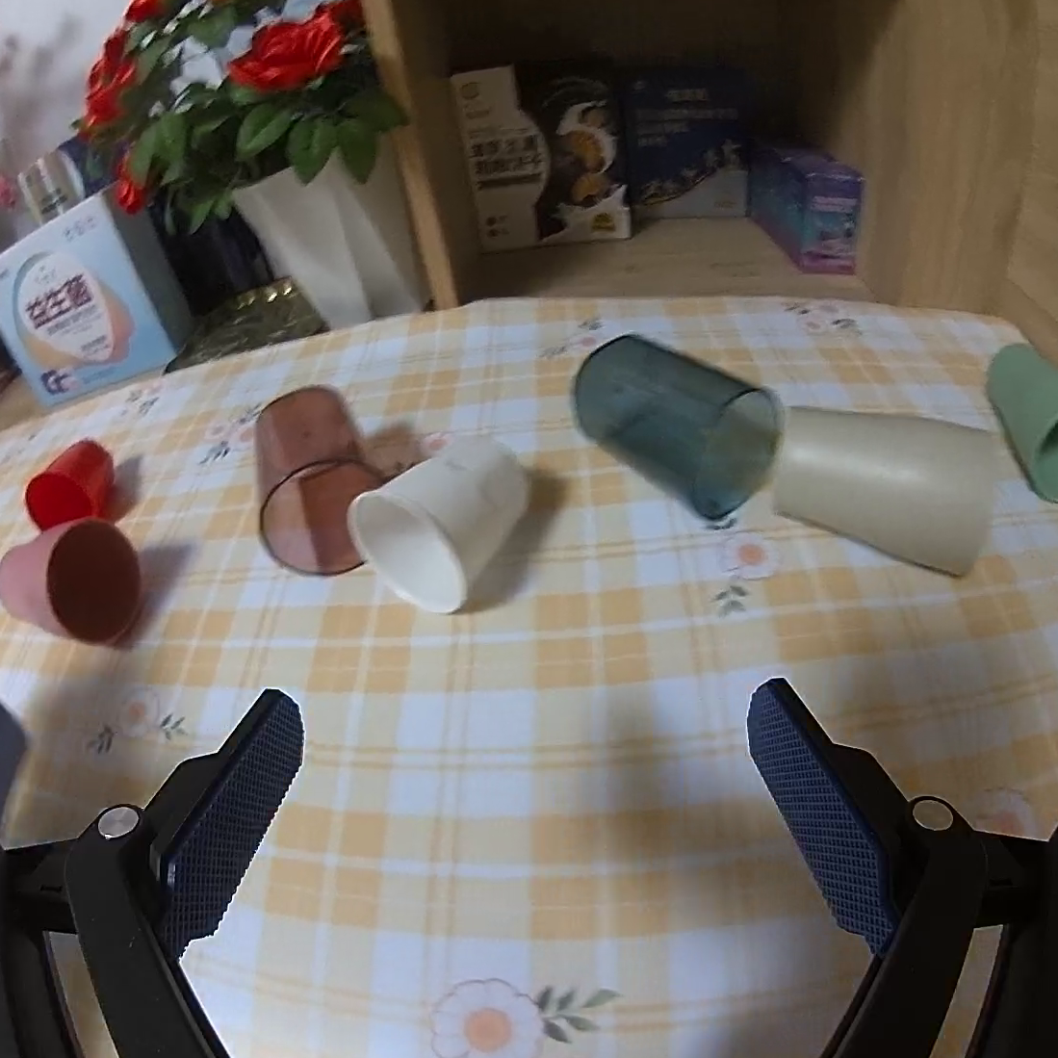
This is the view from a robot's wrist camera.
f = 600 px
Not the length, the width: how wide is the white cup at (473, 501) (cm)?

5.5 cm.

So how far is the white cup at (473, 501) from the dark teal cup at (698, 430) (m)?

0.103 m.

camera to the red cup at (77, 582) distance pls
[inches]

10.8 in.

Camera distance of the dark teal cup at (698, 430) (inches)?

9.9 in.

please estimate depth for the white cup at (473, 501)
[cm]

25.4 cm.

